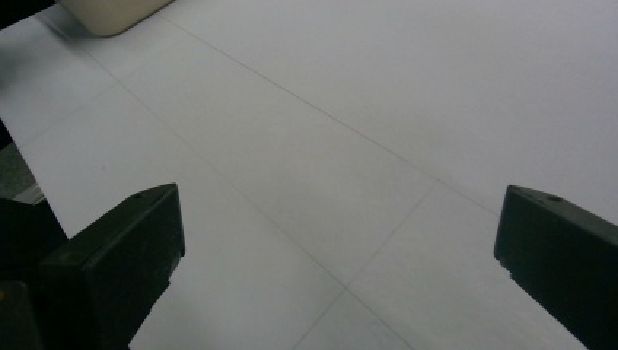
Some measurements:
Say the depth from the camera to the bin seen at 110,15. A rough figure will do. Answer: 349 millimeters
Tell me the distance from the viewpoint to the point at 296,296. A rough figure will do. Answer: 182 millimeters
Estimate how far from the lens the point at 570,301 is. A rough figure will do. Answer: 69 millimeters
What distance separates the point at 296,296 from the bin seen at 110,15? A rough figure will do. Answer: 367 millimeters
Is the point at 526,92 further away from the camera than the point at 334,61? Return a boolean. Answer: false
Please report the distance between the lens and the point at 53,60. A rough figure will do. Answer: 360 millimeters
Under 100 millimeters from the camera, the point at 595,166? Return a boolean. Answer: false
